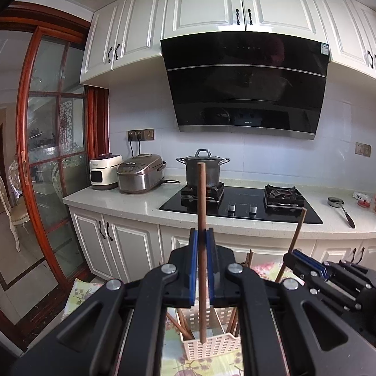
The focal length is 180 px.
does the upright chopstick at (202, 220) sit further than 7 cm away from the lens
Yes.
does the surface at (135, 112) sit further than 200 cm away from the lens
No.
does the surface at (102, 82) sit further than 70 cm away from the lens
Yes.
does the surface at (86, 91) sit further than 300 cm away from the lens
No.
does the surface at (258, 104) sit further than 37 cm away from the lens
Yes.
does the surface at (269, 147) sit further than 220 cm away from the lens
No.
